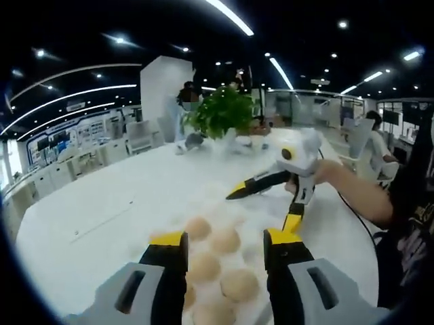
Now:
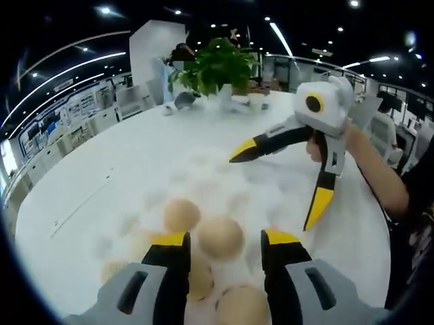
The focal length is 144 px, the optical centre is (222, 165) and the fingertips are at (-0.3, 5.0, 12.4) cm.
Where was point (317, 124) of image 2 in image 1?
[292, 168]
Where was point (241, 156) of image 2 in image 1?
[235, 194]
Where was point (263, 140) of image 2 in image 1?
[251, 182]
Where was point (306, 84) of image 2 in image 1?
[282, 137]
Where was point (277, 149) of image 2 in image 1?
[263, 189]
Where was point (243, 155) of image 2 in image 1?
[236, 194]
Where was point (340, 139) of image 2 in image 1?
[310, 177]
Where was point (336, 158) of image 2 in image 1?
[305, 192]
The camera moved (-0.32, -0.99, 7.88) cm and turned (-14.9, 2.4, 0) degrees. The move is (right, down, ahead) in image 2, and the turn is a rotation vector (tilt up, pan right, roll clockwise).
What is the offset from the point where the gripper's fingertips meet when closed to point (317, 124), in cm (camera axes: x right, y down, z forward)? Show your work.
Same point in image 1: (292, 168)
Lens distortion: too large to triangulate
Estimated depth ~ 14.8 cm
Right of the camera ~ 12.0 cm
Down from the camera ~ -5.2 cm
Offset = (right, down, depth) - fingertips = (12.0, -5.2, 14.8) - (-0.3, 5.0, 12.4) = (12.3, -10.2, 2.4) cm
Would the fingertips close on that exact spot? no
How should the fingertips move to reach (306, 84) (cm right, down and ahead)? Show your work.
Same point in image 1: (282, 137)
Lens distortion: too large to triangulate
Estimated depth ~ 13.7 cm
Right of the camera ~ 10.6 cm
Down from the camera ~ -10.2 cm
Offset = (right, down, depth) - fingertips = (10.6, -10.2, 13.7) - (-0.3, 5.0, 12.4) = (10.9, -15.2, 1.3) cm
Would the fingertips close on that exact spot? no
